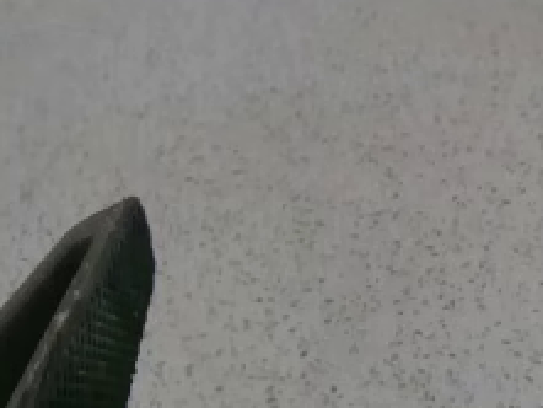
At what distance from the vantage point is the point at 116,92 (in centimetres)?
53.4

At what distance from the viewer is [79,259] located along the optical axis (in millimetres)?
111

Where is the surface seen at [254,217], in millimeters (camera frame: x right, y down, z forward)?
(-7, 7, 413)

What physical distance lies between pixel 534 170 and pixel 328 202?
4.19 inches

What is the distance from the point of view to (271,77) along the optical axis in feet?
1.665

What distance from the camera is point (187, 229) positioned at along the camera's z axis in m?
0.418

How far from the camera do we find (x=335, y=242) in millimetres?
385

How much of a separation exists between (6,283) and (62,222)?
0.149 ft

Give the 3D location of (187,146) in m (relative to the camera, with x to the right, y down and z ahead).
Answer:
(-0.046, -0.033, 0.473)

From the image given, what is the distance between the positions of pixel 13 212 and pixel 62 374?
1.272 ft

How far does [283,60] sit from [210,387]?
25.1 centimetres

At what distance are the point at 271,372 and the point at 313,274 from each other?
2.23 inches

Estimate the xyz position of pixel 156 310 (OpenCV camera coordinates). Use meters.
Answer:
(-0.052, 0.050, 0.378)

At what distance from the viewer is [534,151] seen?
402mm

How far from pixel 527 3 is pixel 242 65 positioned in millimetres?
190

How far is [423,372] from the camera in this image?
1.036 feet

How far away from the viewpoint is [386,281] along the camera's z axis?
358 millimetres

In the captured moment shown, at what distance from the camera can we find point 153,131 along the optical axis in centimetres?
49.2
